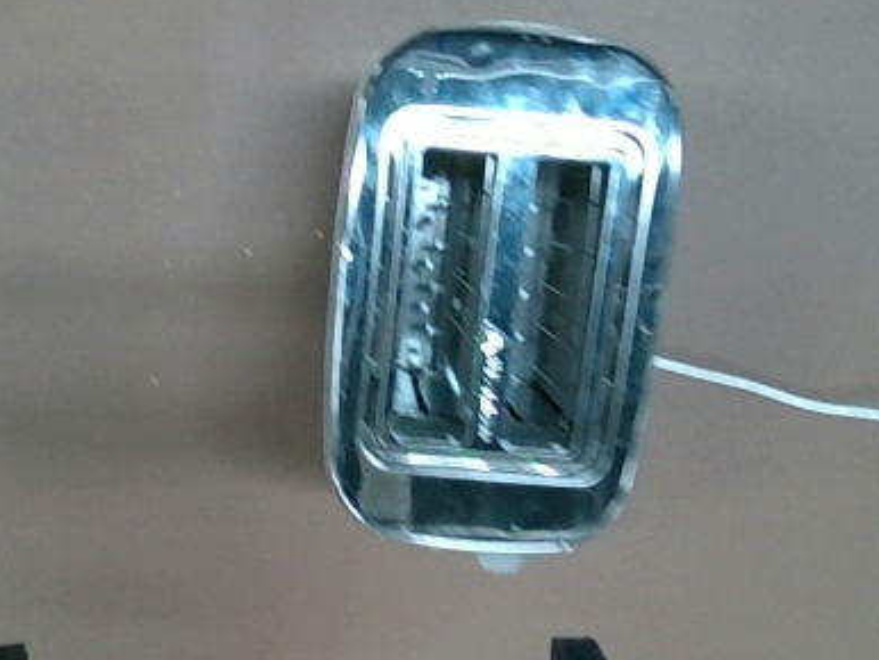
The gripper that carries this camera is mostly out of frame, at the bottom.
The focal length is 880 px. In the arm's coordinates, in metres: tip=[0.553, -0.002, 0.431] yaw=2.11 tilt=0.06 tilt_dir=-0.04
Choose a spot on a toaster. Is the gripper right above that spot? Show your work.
Toaster: pixel (502, 333)
Where the gripper would land: (338, 371)
Gap right in the image ≈ 0.076 m
Gap up in the image ≈ 0.018 m
Image right, in the arm's axes = (cos(yaw), sin(yaw)) = (cos(2.11), sin(2.11)) = (-0.513, 0.858)
Image up, in the arm's axes = (-sin(yaw), cos(yaw)) = (-0.858, -0.513)
Move = gap right × image right + gap up × image up = 0.076 × (-0.513, 0.858) + 0.018 × (-0.858, -0.513) = (-0.054, 0.056) m
Target = tip + move = (0.553, -0.002) + (-0.054, 0.056) = (0.499, 0.054) m
Length of the move = √((-0.054)² + 0.056²) = 0.078 m
Lined up (within 0.02 m)? 0.078 ≥ 0.02, so no
